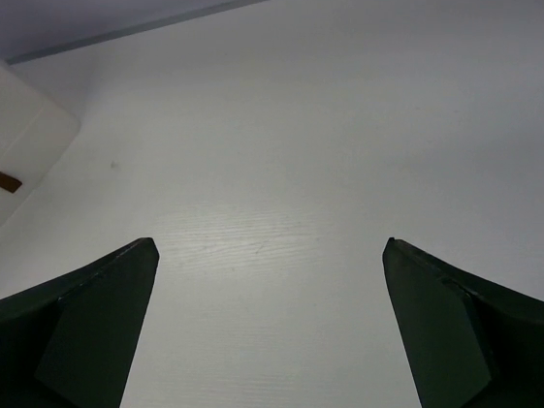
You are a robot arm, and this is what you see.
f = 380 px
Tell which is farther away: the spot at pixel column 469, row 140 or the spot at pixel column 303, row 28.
spot at pixel column 303, row 28
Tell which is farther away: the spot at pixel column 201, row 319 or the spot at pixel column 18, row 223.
spot at pixel column 18, row 223
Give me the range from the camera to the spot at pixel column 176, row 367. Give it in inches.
17.7
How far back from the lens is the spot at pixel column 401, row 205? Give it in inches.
17.2
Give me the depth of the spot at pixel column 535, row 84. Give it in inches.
17.3
